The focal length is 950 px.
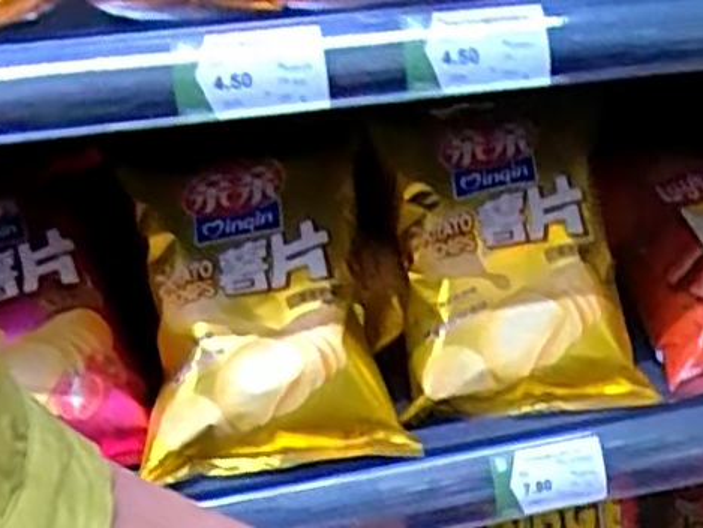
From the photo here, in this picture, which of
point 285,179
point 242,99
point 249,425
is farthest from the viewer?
point 285,179

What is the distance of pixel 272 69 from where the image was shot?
1.463ft

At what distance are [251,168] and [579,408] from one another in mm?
260

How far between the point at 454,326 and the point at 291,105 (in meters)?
0.197

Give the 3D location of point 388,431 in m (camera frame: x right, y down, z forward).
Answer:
(0.023, 0.102, 0.580)

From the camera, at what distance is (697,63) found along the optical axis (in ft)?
1.580

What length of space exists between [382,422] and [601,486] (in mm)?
142

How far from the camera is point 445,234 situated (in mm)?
589

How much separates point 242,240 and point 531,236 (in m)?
0.181

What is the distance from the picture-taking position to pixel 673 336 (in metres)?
0.613

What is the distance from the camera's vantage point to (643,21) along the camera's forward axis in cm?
48.1

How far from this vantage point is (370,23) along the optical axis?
0.466 metres

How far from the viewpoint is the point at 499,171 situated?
23.06 inches

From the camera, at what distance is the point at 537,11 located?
46.8cm

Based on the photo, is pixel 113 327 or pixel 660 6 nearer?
pixel 660 6

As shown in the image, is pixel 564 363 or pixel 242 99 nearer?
pixel 242 99

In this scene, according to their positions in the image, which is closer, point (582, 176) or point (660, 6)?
point (660, 6)

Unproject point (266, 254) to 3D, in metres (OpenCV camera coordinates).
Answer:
(-0.053, -0.006, 0.586)

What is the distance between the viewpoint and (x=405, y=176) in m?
0.617

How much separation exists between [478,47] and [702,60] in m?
0.119

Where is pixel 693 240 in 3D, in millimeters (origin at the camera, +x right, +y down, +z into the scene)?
(232, -16, 636)

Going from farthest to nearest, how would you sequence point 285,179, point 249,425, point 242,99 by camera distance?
point 285,179 → point 249,425 → point 242,99

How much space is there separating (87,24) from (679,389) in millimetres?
402
